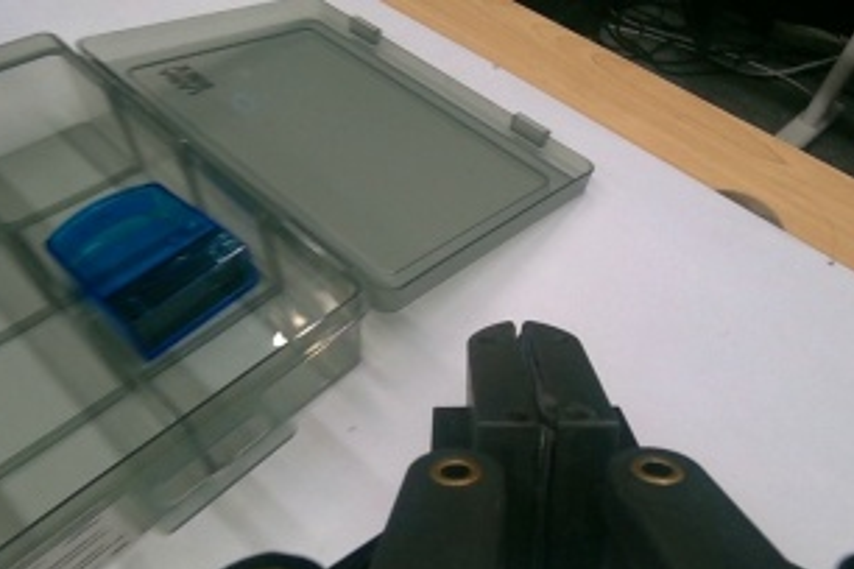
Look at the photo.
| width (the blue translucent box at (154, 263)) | 4.9 cm |
